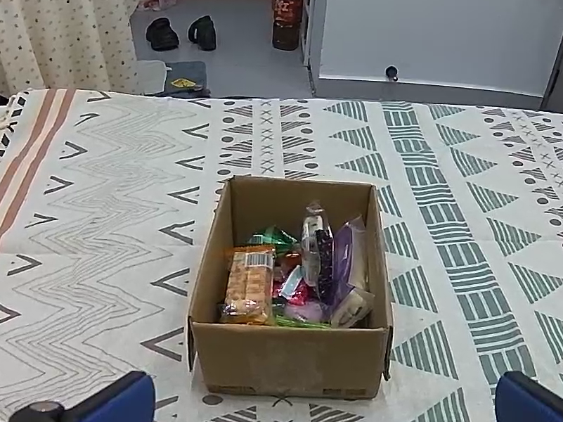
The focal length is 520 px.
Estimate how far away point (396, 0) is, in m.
1.58
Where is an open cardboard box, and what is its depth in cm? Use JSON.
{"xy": [292, 360], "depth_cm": 38.9}
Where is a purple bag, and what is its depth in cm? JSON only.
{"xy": [341, 259], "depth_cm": 48.9}
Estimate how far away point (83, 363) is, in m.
0.44
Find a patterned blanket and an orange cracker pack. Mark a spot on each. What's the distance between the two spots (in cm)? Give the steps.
Patterned blanket: at (507, 232), depth: about 63.6 cm
Orange cracker pack: at (249, 285), depth: about 44.5 cm
Gap across the image: about 30.0 cm
Depth gap = 63.6 - 44.5 = 19.1 cm
Straight-line distance = sqrt(gap across the image^2 + depth gap^2) = sqrt(30.0^2 + 19.1^2) = 35.6 cm
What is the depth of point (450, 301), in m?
0.54
